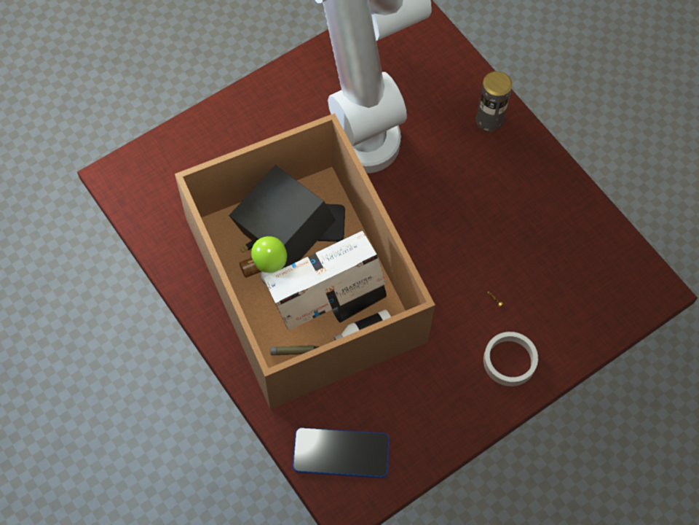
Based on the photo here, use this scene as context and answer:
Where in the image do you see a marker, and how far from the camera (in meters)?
(291,350), 2.035 meters

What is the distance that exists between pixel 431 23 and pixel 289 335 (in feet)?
2.375

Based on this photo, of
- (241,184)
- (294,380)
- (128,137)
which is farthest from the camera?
(128,137)

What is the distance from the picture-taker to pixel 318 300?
1.965 metres

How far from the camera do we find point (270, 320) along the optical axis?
2.074 m

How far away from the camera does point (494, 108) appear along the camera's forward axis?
2.165 m

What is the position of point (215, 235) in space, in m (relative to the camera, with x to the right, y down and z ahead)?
(-0.246, -0.049, 2.142)

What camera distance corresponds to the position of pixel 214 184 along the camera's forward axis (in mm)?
2074

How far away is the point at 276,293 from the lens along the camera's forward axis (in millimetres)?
1943

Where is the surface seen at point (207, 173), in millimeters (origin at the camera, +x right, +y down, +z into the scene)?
(-246, -153, 2032)

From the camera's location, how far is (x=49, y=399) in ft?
9.096

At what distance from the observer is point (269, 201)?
2049 mm

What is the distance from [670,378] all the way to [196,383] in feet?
3.725

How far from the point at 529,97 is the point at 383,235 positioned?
49.63 inches

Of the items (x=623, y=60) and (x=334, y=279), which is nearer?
(x=334, y=279)

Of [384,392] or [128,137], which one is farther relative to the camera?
[128,137]

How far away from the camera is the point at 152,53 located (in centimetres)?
318.8

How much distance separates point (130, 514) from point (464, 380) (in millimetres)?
1006
